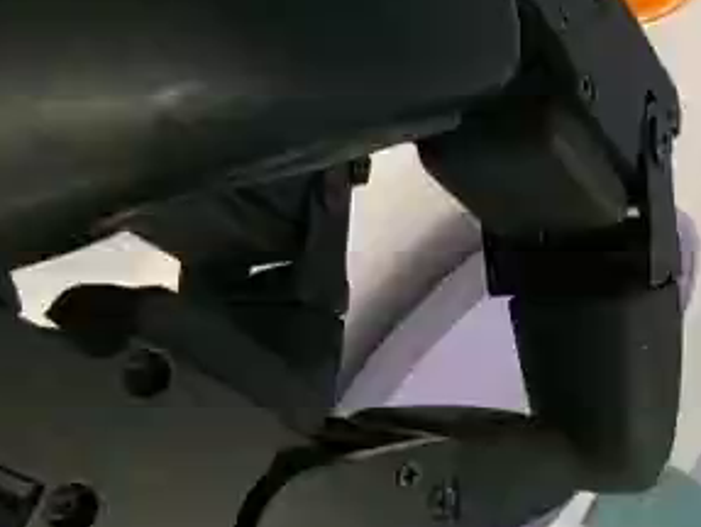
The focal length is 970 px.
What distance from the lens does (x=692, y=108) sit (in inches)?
14.44

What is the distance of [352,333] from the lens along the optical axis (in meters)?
0.289

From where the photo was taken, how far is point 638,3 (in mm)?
215

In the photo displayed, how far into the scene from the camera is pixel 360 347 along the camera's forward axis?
294 mm

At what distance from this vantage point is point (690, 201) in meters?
0.414
